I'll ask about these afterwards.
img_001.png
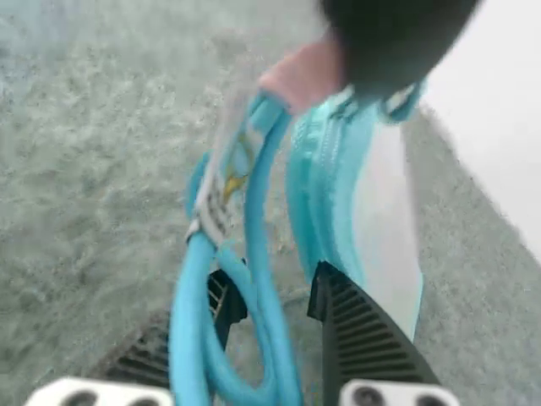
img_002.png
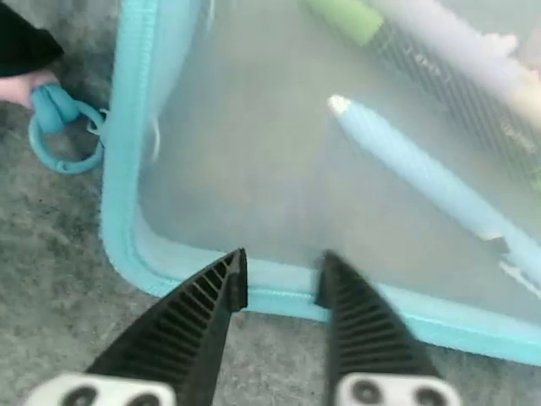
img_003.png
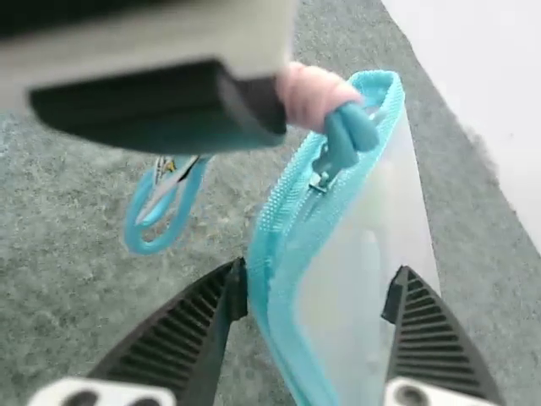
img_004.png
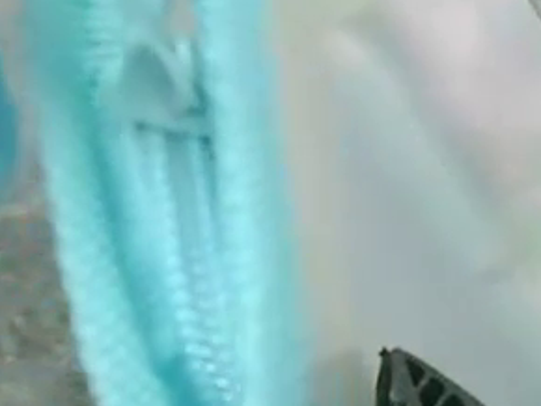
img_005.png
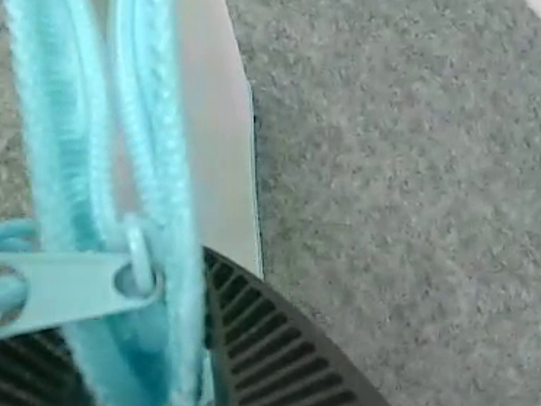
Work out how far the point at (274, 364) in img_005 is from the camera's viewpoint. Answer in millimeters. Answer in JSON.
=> {"value_mm": 99}
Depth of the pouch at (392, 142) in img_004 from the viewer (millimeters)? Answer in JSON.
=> {"value_mm": 236}
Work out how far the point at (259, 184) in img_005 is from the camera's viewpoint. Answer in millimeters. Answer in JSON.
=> {"value_mm": 304}
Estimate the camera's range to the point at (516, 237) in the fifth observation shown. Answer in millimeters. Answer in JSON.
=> {"value_mm": 350}
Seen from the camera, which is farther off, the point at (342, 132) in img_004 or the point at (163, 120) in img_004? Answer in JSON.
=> {"value": "point at (342, 132) in img_004"}
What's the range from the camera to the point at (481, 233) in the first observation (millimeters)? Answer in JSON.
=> {"value_mm": 370}
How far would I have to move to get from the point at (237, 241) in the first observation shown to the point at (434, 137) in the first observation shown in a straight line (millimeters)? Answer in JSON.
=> {"value_mm": 267}
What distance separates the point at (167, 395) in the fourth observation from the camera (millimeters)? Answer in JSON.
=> {"value_mm": 93}
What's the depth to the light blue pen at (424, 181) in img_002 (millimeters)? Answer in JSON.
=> {"value_mm": 141}
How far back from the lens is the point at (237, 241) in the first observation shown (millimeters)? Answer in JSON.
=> {"value_mm": 267}
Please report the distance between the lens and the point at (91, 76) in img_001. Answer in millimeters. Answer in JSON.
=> {"value_mm": 289}
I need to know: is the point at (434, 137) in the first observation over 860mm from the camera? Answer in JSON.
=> {"value": false}
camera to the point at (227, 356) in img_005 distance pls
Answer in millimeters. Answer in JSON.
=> {"value_mm": 102}
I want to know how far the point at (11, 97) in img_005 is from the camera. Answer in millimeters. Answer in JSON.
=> {"value_mm": 272}
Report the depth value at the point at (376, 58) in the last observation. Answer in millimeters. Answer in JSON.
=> {"value_mm": 348}
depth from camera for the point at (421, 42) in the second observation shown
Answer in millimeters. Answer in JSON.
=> {"value_mm": 134}
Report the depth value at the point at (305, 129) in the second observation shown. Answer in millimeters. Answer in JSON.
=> {"value_mm": 137}
